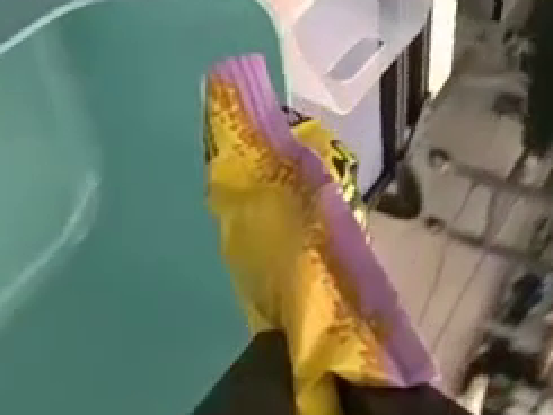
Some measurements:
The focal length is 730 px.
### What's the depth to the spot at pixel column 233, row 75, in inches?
about 4.6 inches

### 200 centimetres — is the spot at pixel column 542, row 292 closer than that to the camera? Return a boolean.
false

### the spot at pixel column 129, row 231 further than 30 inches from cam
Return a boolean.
false

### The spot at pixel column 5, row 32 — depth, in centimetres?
about 22.9 centimetres

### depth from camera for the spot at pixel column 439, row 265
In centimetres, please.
about 385.8 centimetres

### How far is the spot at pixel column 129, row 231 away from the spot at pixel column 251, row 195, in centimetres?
about 28.2 centimetres

